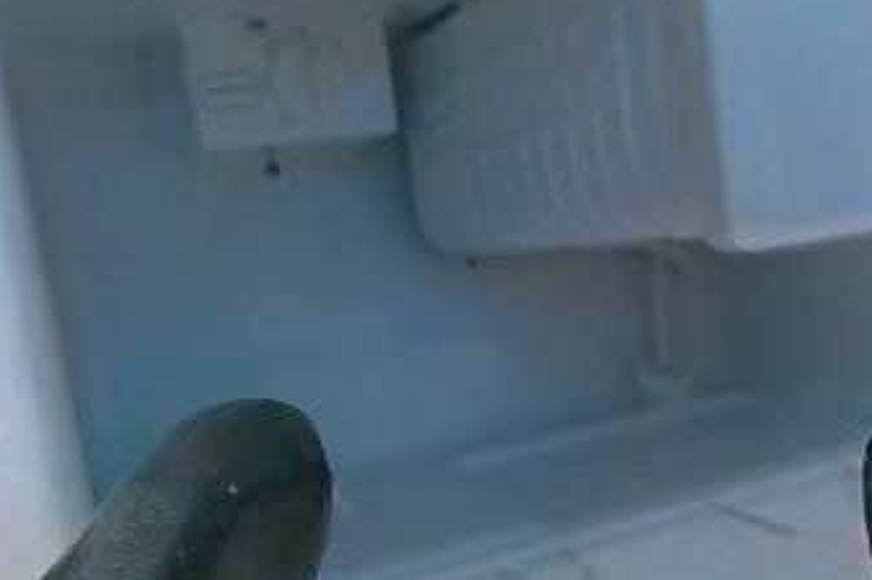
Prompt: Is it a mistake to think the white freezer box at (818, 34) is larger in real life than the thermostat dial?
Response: no

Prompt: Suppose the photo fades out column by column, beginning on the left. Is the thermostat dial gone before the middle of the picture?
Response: yes

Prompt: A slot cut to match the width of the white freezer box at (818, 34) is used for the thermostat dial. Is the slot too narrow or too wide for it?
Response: too wide

